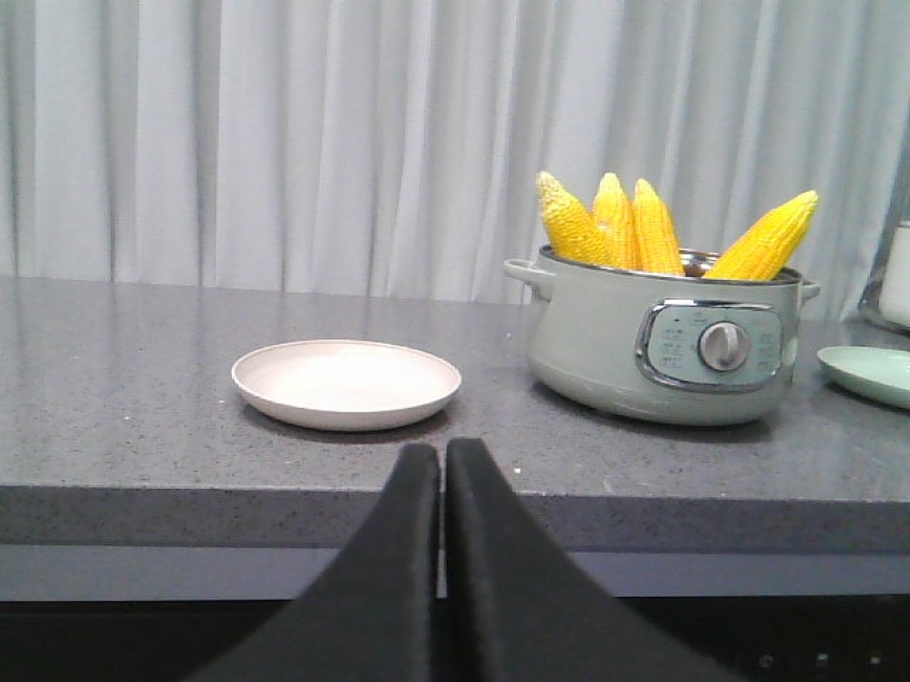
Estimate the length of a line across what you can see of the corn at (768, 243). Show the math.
Real size ≈ 4.5 cm
Opposite edges: (752, 227), (785, 260)
Apparent size = sqrt((785 - 752)^2 + (260 - 227)^2) = 47 px
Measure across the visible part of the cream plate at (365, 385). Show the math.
Real size ≈ 18.1 cm
Opposite edges: (238, 385), (458, 385)
Apparent size = 458 - 238 = 220 px
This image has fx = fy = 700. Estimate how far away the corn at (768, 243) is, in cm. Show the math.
Depth = focal length * real size / apparent size = 700 * 4.5 / 47 = 67.0 cm
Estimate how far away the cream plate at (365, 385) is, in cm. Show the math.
Depth = focal length * real size / apparent size = 700 * 18.1 / 220 = 57.6 cm
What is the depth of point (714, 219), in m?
1.084
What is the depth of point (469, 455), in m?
0.088
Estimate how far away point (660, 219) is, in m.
0.699
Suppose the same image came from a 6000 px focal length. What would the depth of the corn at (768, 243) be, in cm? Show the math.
Depth = focal length * real size / apparent size = 6000 * 4.5 / 47 = 574.5 cm
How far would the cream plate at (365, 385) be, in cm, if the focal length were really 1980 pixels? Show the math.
Depth = focal length * real size / apparent size = 1980 * 18.1 / 220 = 162.9 cm
